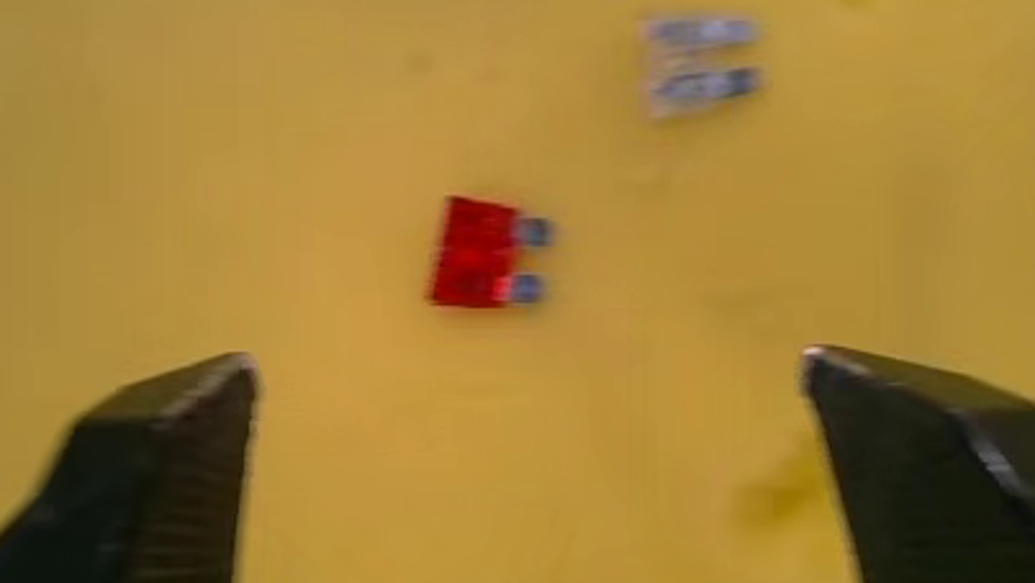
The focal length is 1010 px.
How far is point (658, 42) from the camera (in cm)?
17.5
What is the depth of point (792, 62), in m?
0.167
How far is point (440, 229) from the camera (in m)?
0.176
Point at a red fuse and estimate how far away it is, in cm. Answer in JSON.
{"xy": [476, 276], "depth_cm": 16.6}
